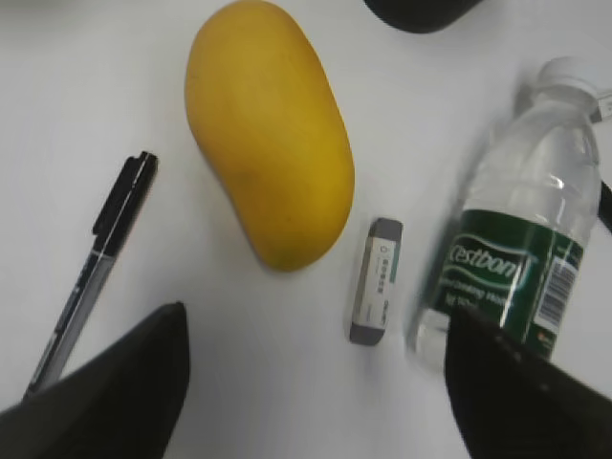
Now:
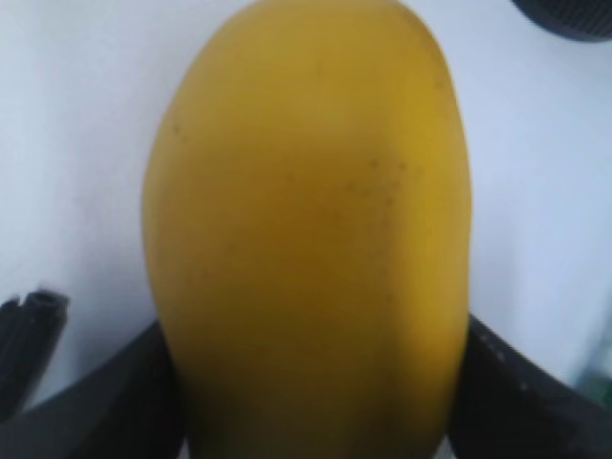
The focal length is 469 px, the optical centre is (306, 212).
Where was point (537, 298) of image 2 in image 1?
[411, 165]
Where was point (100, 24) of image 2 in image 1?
[175, 21]
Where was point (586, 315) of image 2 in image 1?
[443, 176]
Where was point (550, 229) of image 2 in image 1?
[412, 126]
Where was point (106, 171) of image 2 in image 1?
[178, 89]
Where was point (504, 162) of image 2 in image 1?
[381, 89]
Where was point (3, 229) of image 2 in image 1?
[130, 115]
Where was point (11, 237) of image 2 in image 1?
[134, 120]
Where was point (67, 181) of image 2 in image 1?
[159, 93]
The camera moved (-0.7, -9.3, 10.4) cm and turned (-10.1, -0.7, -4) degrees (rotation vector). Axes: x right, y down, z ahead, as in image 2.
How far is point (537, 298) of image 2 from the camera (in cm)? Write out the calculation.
In image 1: (411, 165)
Lens distortion: small
With the camera's turn undone = (411, 165) rotated by (10.1, 0.7, 4) degrees = (427, 87)
Shift in y = 87 - 298 = -211 px
Pixels from centre = 87 - 212 = -125 px
Depth = (focal length × move down - pixels from centre × move ahead) / shift = (469 × (-9.3) - (-125) × 10.4) / (-211) = (-4361.7 - (-1300)) / (-211) = -3061.7 / (-211) = 14.5 cm
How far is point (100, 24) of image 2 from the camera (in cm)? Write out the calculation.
In image 1: (175, 21)
Lens distortion: small
With the camera's turn undone = (175, 21) rotated by (10.1, 0.7, 4) degrees = (187, -93)
Shift in y = -93 - 24 = -117 px
Pixels from centre = -93 - 212 = -305 px
Depth = (focal length × move down - pixels from centre × move ahead) / shift = (469 × (-9.3) - (-305) × 10.4) / (-117) = (-4361.7 - (-3172)) / (-117) = -1189.7 / (-117) = 10.2 cm
